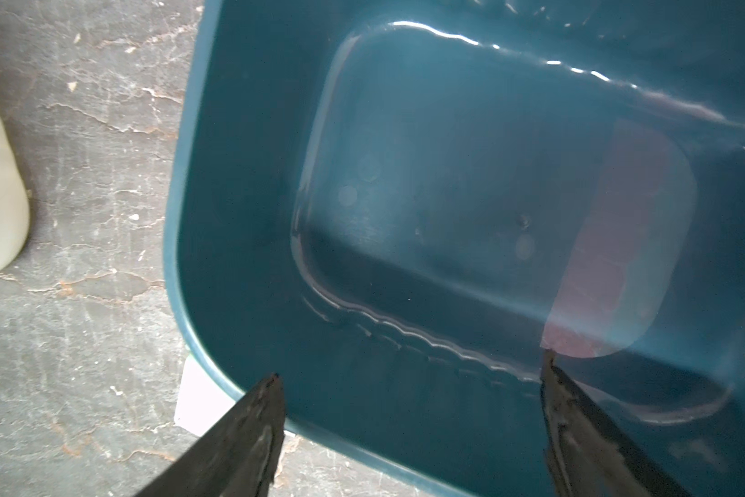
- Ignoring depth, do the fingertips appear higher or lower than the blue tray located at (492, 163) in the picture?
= lower
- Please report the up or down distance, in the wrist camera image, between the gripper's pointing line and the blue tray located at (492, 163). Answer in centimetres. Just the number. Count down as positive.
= -4.9
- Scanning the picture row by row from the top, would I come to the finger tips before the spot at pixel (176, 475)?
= yes
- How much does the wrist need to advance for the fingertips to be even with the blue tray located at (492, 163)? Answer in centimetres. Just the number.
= 8.2
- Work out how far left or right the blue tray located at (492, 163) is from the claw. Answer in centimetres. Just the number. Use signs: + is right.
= 3.9
